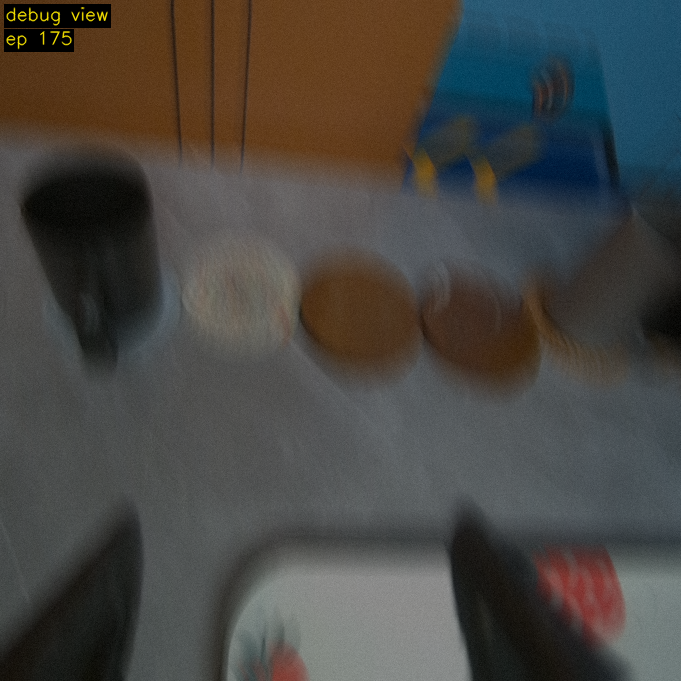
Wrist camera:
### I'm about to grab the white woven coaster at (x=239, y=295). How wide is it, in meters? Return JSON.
{"estimate_m": 0.102}

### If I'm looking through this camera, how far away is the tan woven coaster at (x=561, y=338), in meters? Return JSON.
{"estimate_m": 0.395}

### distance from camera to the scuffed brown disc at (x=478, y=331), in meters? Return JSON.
{"estimate_m": 0.388}

